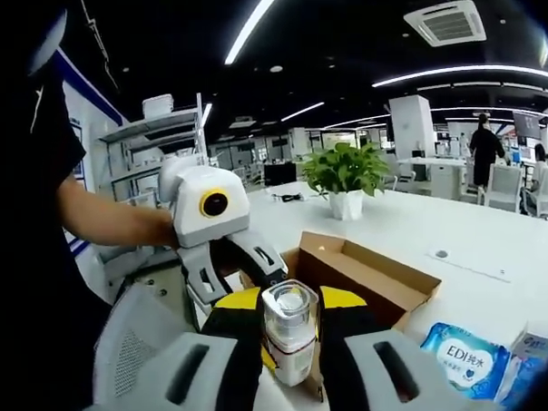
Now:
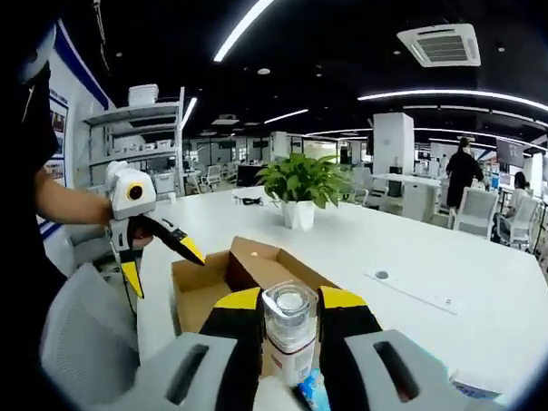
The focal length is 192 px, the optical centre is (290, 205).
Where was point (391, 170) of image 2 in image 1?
[414, 154]
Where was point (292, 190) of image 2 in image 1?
[342, 180]
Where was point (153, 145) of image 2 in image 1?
[174, 155]
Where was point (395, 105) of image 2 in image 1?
[409, 88]
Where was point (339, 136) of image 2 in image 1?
[357, 126]
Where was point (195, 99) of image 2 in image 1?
[210, 105]
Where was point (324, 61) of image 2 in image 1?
[335, 52]
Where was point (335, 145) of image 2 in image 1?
[353, 135]
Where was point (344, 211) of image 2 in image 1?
[388, 198]
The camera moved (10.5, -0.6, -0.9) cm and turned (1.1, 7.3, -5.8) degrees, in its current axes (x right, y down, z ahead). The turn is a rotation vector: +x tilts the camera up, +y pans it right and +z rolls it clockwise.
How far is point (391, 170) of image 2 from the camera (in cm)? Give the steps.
Same point in image 1: (414, 154)
Lens distortion: too large to triangulate
Depth ≈ 483.9 cm
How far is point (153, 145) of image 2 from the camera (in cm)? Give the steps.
Same point in image 1: (174, 155)
Lens distortion: too large to triangulate
Depth ≈ 270.9 cm
